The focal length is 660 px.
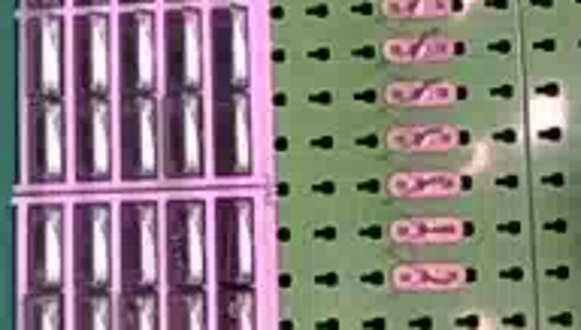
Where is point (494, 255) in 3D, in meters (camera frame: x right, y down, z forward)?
(0.219, 0.098, 0.699)

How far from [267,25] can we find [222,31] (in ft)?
0.386

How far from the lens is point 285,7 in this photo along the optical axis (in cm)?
73.9

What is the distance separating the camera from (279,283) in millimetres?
722

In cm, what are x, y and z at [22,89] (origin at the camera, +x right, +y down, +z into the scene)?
(-24.1, -6.8, 59.0)

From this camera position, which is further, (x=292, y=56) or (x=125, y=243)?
(x=292, y=56)

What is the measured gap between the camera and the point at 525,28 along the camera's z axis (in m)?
0.721

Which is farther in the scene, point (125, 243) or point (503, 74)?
point (503, 74)

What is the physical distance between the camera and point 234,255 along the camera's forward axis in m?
0.566

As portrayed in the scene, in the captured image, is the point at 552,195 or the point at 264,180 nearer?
the point at 264,180

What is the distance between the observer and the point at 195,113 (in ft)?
1.869

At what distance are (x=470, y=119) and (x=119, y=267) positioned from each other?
0.401 m

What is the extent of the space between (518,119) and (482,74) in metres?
0.063

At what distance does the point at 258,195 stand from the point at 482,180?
273 mm

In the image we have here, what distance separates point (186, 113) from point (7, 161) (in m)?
0.165

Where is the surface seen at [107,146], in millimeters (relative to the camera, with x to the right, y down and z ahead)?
(-162, -16, 581)

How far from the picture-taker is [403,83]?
2.371ft

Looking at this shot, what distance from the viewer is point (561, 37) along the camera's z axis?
0.718 meters

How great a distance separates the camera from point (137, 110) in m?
0.586

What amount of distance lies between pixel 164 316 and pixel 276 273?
16.7 centimetres

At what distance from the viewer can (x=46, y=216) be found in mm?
576
